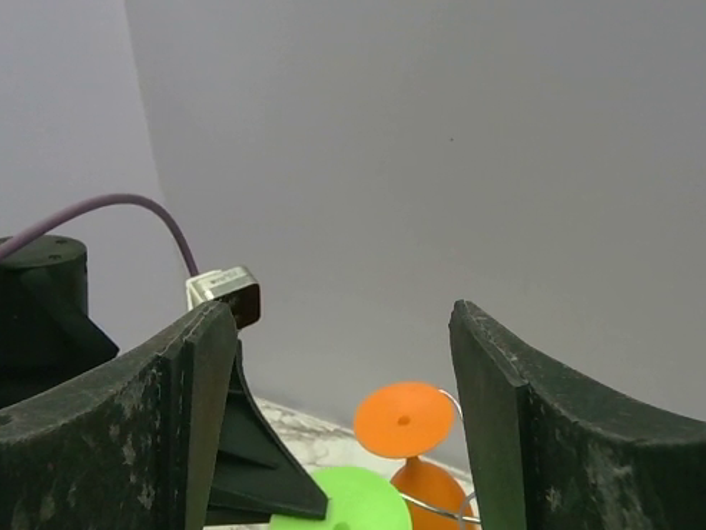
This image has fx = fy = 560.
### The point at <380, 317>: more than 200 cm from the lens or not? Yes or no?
No.

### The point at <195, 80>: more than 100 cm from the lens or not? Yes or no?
No.

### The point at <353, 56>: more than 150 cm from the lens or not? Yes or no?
No.

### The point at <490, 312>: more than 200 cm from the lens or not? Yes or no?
No.

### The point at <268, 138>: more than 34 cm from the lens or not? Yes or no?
Yes.

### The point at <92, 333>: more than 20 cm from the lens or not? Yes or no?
Yes.

